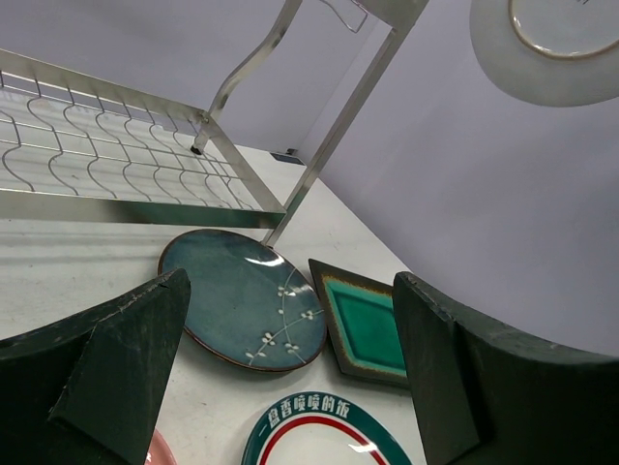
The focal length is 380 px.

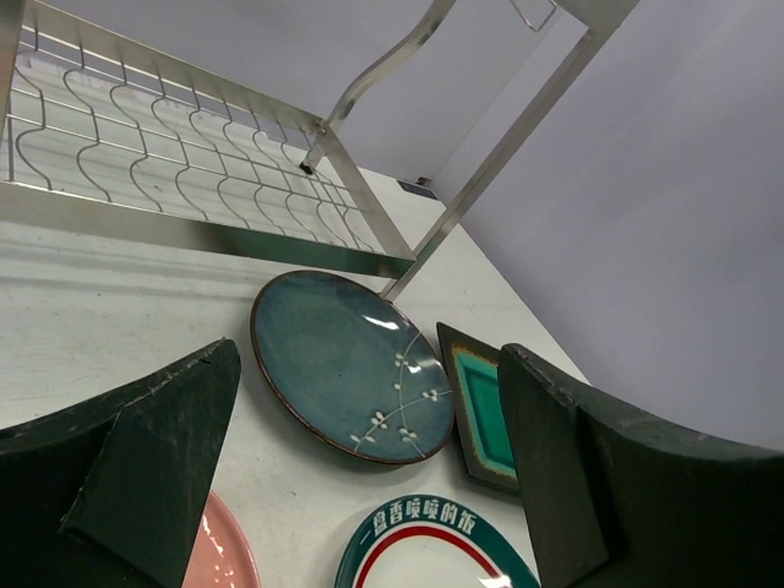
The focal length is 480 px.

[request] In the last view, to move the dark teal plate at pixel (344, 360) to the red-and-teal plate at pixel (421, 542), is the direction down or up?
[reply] down
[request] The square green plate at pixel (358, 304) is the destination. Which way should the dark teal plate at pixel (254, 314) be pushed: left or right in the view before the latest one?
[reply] right
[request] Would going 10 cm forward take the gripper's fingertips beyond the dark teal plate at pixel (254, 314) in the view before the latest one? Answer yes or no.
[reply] No
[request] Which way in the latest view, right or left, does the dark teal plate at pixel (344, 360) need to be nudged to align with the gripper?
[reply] right
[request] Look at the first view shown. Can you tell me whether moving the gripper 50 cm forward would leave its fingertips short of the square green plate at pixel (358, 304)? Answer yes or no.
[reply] No
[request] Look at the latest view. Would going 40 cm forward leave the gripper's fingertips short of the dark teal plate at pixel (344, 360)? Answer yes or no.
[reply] No
